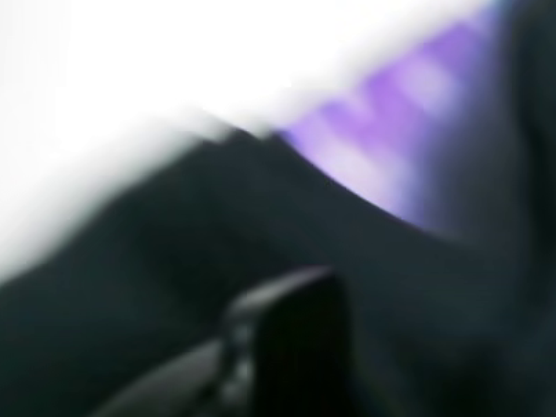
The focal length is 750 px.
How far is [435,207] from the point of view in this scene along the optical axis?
18.4cm

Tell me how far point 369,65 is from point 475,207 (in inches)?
1.70

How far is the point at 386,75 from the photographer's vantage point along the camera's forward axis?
0.193m

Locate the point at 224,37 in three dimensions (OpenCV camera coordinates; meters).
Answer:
(-0.010, -0.040, 0.201)

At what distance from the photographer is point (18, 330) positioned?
0.189m

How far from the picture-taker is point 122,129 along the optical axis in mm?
198

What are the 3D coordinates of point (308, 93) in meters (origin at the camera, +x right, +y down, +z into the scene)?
(0.009, -0.027, 0.194)

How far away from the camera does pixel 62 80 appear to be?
0.203m

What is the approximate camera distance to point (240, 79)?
0.198m

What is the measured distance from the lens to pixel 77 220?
194 millimetres

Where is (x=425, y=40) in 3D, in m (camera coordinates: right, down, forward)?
(0.037, -0.042, 0.194)

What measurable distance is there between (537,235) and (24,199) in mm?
118

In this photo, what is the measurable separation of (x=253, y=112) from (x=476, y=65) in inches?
2.18

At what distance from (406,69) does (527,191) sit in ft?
0.138

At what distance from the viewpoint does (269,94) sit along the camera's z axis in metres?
0.196

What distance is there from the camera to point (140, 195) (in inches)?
7.61

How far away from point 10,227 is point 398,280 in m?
0.086
